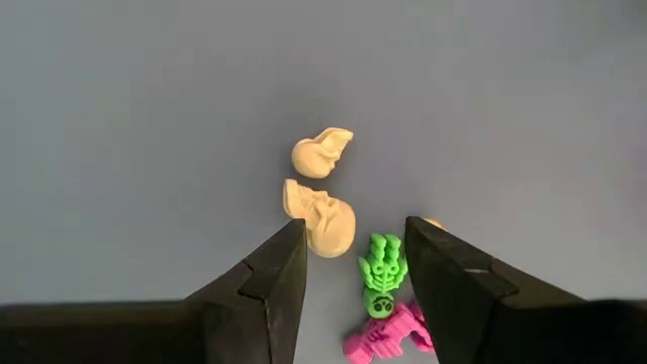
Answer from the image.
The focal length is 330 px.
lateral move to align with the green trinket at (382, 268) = 1.6 cm to the right
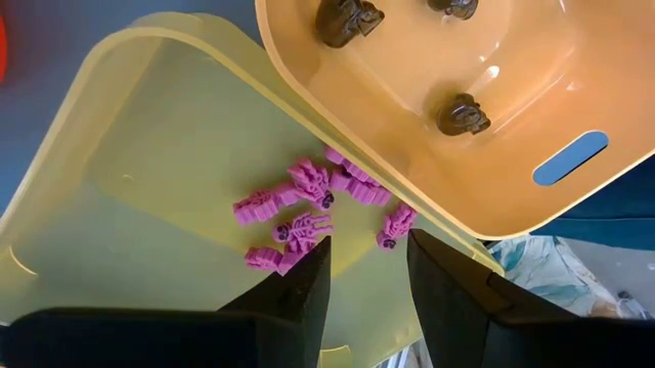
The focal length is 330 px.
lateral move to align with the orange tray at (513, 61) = 7.8 cm to the right
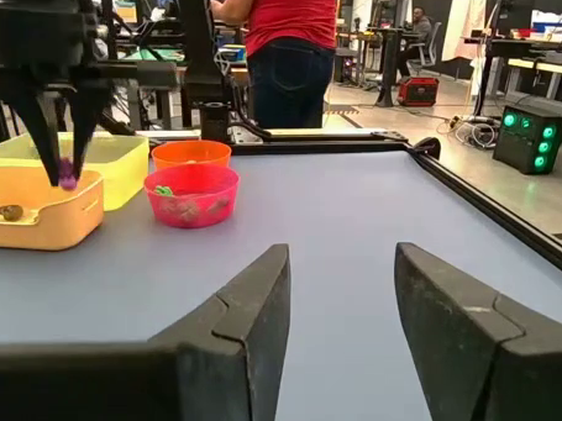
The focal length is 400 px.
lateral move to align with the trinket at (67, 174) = 19.7 cm to the left
